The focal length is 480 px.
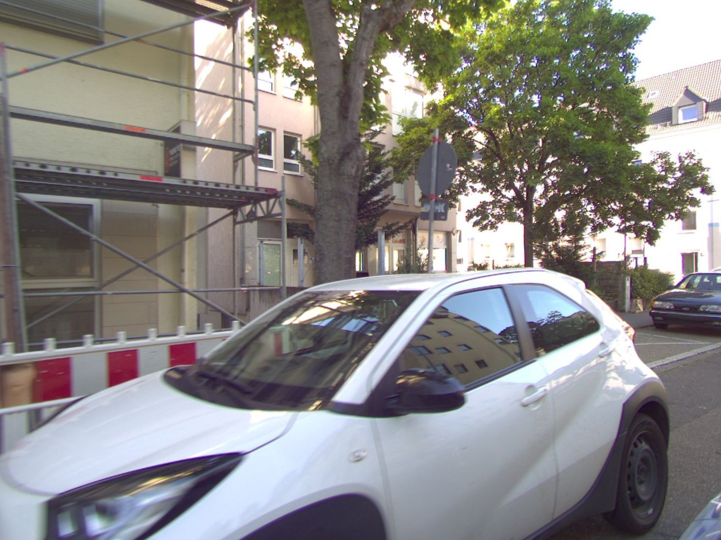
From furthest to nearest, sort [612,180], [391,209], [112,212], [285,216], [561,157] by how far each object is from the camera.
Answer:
[391,209]
[561,157]
[612,180]
[112,212]
[285,216]

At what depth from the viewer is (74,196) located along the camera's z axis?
618 cm

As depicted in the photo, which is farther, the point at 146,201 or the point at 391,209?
the point at 391,209

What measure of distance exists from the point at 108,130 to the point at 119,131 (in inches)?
4.6

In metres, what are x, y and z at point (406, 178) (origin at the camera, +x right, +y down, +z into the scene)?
(1.92, -3.70, 20.22)

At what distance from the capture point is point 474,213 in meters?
15.3

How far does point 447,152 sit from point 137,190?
146 inches

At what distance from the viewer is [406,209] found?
20.7 meters

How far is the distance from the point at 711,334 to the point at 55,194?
41.4ft

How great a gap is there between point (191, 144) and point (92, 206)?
162cm

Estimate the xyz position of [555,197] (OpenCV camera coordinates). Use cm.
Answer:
(743, -269, 1875)

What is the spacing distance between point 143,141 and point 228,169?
10476mm

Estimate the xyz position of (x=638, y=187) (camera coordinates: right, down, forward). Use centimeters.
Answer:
(894, -258, 1591)

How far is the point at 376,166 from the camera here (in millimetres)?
16198

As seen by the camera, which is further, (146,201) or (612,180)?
(612,180)

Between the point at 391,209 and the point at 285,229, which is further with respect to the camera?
the point at 391,209

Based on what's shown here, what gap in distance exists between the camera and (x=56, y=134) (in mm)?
5981

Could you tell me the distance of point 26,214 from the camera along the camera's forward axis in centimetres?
586

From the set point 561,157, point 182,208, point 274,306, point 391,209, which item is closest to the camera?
point 274,306

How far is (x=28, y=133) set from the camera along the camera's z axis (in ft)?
18.9

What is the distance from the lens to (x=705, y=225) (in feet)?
111

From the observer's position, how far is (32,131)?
5.80 metres

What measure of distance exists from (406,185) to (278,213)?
15.0 m
